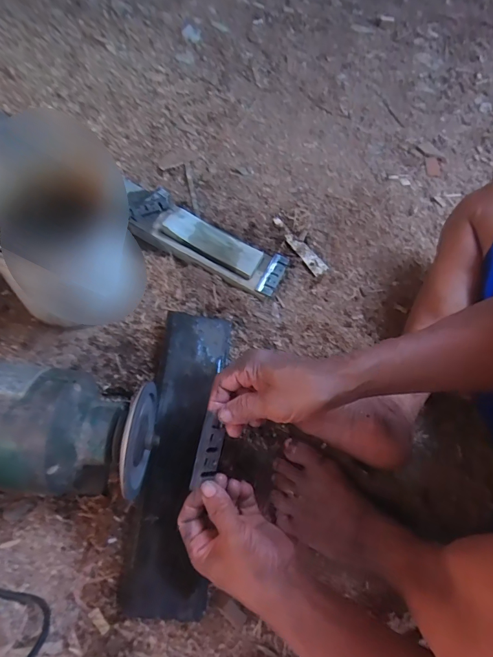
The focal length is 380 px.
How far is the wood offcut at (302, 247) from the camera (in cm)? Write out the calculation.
Opposite edges: (274, 217), (323, 274)
Physical size ≈ 13.9 cm
Size in the image = √((323 - 274)² + (274 - 217)²) = 75 px
Depth = focal length × physical size / size in the image = 380 × 13.9 / 75 = 70.4 cm
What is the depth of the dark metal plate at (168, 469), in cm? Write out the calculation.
Opposite edges: (190, 314), (160, 618)
Physical size ≈ 41.3 cm
Size in the image = √((190 - 160)² + (618 - 314)²) = 305 px
Depth = focal length × physical size / size in the image = 380 × 41.3 / 305 = 51.5 cm
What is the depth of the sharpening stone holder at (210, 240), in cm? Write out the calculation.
Opposite edges: (127, 200), (279, 285)
Physical size ≈ 30.6 cm
Size in the image = √((279 - 127)² + (285 - 200)²) = 174 px
Depth = focal length × physical size / size in the image = 380 × 30.6 / 174 = 66.8 cm
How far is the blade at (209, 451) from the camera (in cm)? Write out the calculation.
Opposite edges: (210, 412), (192, 491)
Physical size ≈ 8.4 cm
Size in the image = √((210 - 192)² + (491 - 412)²) = 81 px
Depth = focal length × physical size / size in the image = 380 × 8.4 / 81 = 39.4 cm
